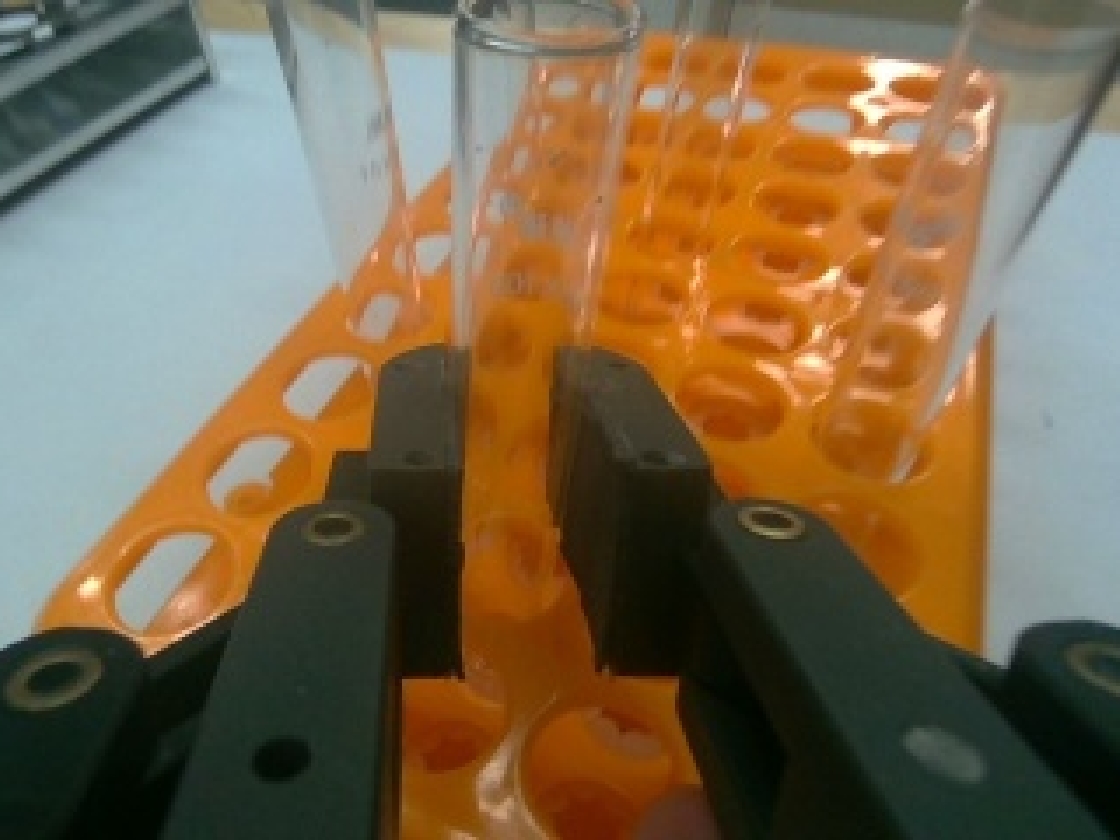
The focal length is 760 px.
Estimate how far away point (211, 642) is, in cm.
7.3
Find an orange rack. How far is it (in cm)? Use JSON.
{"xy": [547, 750], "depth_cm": 8.2}
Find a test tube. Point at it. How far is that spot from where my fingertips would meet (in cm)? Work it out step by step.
Where the fingertips would meet: at (509, 478), depth ≈ 11.2 cm
Test tube: at (351, 99), depth ≈ 10.4 cm
Ahead = object depth - fingertip depth = 10.4 - 11.2 = -0.8 cm
Right of the fingertips ≈ -2.2 cm
Down from the fingertips ≈ -5.3 cm
Straight-line distance = √(ahead² + right² + down²) = √((-0.8)² + (-2.2)² + (-5.3)²) = 5.8 cm
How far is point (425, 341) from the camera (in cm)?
14.7
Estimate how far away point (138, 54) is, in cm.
32.4
